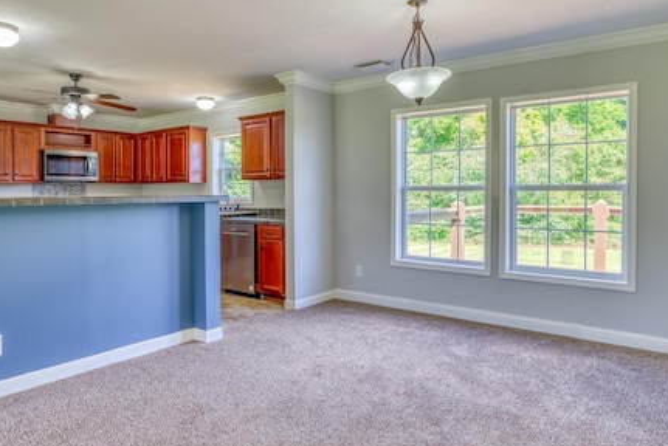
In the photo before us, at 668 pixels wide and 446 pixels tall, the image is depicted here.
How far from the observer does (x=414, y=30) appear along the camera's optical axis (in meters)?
3.37

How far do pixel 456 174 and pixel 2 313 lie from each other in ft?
12.8

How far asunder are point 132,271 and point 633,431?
3.16 meters

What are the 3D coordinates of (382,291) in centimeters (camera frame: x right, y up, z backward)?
(49, -72, -529)

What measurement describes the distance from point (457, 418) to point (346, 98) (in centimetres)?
362

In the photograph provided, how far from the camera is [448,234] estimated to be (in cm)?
494

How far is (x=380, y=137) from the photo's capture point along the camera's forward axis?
5182 mm

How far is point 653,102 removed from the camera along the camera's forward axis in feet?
12.6

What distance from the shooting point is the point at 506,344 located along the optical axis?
13.3 ft

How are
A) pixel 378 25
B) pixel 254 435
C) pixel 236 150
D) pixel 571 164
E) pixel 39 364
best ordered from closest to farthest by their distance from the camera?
pixel 254 435, pixel 39 364, pixel 378 25, pixel 571 164, pixel 236 150

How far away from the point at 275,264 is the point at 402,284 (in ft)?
4.47

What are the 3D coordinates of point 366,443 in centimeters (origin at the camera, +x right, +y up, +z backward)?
(15, -106, -245)

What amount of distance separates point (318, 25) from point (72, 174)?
15.5 feet

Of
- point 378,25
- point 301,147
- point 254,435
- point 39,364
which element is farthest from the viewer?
point 301,147

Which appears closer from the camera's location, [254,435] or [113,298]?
[254,435]

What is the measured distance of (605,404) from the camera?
299 centimetres

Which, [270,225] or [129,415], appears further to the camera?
[270,225]

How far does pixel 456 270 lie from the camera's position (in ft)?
15.8

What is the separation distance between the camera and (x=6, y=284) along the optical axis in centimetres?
279

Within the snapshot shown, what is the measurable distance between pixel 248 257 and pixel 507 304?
2.74m

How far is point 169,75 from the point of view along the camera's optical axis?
485cm

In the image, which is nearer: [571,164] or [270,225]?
[571,164]

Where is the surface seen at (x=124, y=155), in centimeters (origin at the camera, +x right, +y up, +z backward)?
(-326, 105, -728)
